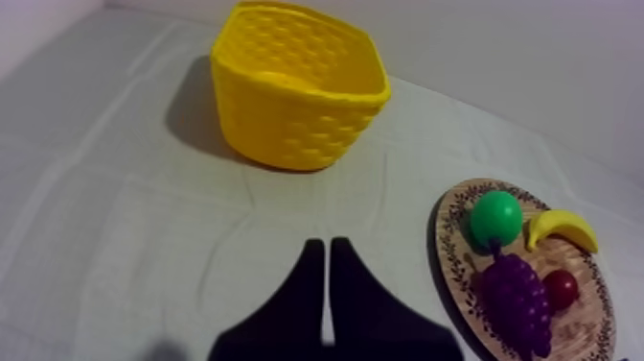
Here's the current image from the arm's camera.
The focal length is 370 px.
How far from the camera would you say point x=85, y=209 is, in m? That's 0.294 m.
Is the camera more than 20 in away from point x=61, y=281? no
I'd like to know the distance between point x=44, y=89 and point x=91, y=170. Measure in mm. I get 202 mm.
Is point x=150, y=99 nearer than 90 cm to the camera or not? yes
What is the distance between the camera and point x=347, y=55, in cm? I'd say 50.8 cm.
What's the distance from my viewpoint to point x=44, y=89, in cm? It's about 39.8 cm away.
